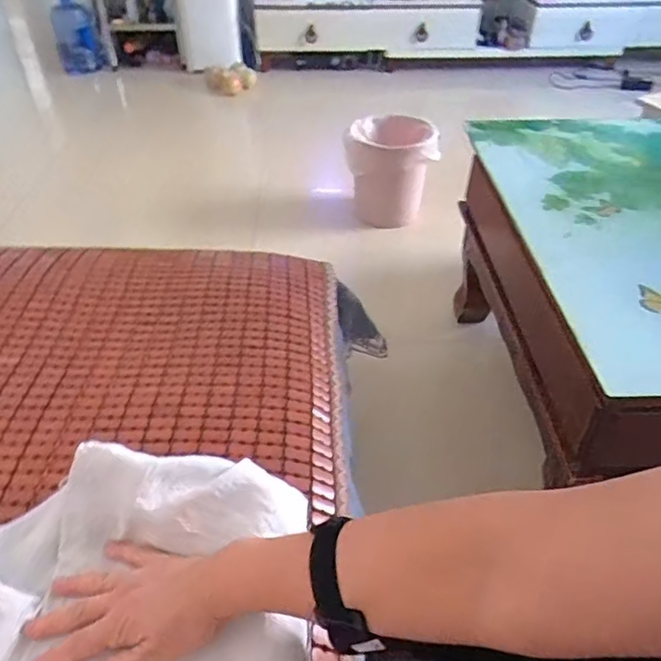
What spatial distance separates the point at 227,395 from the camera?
0.675 metres

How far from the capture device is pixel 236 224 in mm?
1880

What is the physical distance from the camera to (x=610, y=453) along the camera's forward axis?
0.716 metres

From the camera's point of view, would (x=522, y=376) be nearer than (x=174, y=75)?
Yes

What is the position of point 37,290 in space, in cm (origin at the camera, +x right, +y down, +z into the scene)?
(-41.7, -5.7, 80.9)

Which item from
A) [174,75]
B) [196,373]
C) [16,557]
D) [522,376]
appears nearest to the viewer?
[16,557]

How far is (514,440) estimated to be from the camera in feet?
3.599

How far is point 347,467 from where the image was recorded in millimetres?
655

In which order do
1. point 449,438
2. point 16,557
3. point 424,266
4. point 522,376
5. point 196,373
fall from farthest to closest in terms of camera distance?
point 424,266 → point 449,438 → point 522,376 → point 196,373 → point 16,557

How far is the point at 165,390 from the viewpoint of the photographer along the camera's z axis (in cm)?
67.7

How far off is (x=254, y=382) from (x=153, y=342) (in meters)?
0.162

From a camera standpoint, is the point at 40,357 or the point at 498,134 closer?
the point at 40,357

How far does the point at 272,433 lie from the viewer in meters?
0.634

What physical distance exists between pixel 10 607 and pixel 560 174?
1011 millimetres

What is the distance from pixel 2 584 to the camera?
470 millimetres

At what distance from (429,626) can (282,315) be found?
1.706 ft

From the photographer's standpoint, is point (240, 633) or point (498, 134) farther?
point (498, 134)

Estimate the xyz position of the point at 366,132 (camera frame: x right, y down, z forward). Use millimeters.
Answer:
(107, -595, 1706)

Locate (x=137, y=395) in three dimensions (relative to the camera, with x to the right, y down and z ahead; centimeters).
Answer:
(-22.7, 7.7, 67.0)

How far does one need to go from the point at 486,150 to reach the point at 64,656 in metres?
1.034

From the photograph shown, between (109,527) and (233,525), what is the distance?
0.387 feet

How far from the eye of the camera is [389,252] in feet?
5.555

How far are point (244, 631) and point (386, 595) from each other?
0.466 feet
